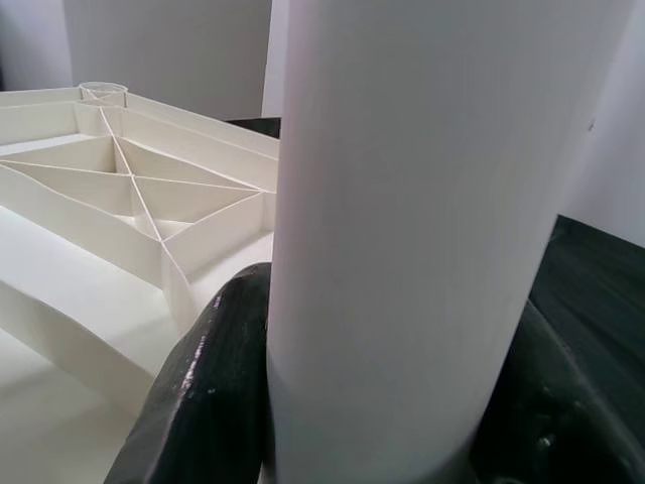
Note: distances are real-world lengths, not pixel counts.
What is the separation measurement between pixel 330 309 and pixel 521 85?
0.126ft

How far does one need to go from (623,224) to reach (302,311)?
467 mm

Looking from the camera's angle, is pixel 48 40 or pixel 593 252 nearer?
pixel 593 252

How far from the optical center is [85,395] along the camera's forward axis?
142 millimetres

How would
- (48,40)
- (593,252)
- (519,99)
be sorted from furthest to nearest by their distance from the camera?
(48,40), (593,252), (519,99)

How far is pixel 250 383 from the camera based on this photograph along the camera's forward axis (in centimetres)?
5.6

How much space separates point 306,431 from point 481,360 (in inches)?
1.05

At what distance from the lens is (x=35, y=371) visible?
5.69 inches

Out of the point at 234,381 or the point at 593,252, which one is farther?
the point at 593,252

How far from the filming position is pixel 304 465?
6.0 cm

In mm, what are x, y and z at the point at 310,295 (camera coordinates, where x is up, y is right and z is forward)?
(-8, -2, 54)

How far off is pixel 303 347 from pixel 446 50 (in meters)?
0.043

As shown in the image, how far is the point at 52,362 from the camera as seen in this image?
14.8cm

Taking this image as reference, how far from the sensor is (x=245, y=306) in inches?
2.57

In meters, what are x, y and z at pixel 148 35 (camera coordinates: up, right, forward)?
(0.401, -0.348, 0.810)

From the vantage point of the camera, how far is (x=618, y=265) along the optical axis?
414 millimetres

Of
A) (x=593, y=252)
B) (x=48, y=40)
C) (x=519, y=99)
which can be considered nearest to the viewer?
(x=519, y=99)

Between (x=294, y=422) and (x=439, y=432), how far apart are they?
21 mm

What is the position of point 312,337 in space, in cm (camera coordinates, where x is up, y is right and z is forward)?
(-1.4, -0.1, 5.5)

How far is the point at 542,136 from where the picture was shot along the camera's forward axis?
2.18 inches

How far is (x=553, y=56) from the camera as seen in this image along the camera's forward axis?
0.051 meters

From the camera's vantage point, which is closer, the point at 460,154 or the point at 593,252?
the point at 460,154
